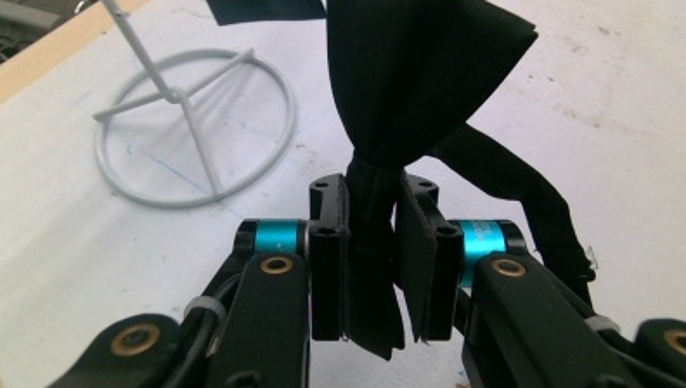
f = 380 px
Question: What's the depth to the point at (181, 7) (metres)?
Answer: Looks like 0.321 metres.

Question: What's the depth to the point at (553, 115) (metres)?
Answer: Looks like 0.256 metres.

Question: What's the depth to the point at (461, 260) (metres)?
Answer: Looks like 0.079 metres.

